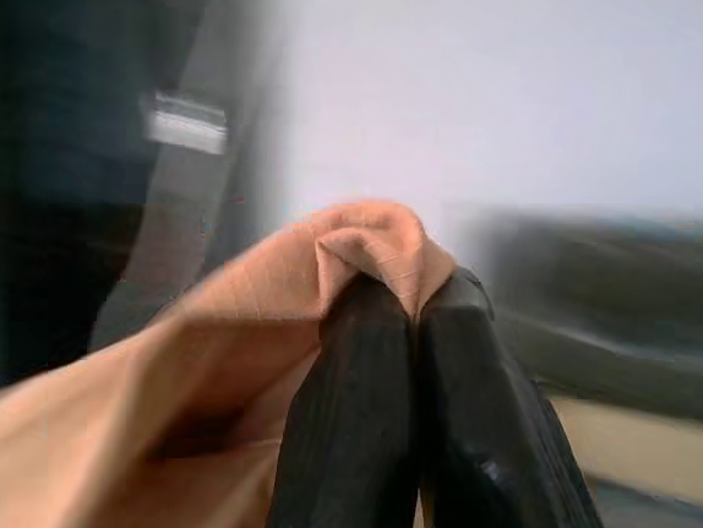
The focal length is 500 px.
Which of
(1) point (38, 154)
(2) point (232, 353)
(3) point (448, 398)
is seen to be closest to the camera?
(3) point (448, 398)

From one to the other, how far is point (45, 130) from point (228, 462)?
38.36 inches

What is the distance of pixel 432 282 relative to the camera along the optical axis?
0.253ft

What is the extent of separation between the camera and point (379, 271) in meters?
0.08

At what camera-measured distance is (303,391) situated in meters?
0.07

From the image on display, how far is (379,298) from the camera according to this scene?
0.241 feet

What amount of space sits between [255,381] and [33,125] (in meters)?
0.99

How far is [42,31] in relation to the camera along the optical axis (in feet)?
2.75

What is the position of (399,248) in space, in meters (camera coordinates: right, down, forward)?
(0.008, -0.003, 0.077)

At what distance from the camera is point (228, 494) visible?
8.3cm

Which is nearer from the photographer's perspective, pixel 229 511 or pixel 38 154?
pixel 229 511

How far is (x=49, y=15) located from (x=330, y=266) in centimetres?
100.7

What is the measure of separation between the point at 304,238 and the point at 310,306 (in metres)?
0.01

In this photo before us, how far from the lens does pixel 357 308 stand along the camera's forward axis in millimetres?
71

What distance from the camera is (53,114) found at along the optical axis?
2.826 ft

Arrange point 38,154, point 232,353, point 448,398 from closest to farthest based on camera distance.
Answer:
point 448,398
point 232,353
point 38,154

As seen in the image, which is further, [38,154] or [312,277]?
[38,154]

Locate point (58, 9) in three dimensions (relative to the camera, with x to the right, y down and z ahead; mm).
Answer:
(-502, -436, 829)

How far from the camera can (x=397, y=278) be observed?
0.246ft

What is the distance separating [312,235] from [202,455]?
4.5 centimetres

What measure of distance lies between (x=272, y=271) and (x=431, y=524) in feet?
0.14

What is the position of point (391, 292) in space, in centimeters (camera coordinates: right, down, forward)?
(0.6, 0.4, 7.6)

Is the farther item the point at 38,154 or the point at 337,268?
the point at 38,154
